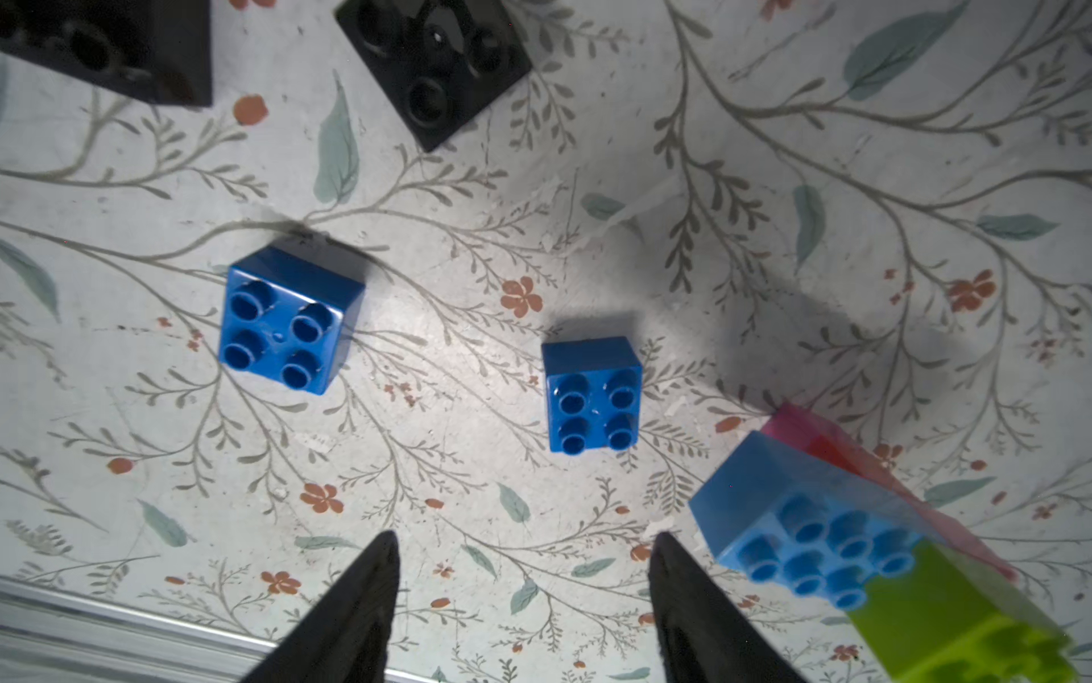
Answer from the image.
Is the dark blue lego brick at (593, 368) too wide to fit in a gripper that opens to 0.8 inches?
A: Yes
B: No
A
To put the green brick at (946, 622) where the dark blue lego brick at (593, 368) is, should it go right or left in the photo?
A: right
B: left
B
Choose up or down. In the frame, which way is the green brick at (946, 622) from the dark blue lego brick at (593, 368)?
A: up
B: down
B
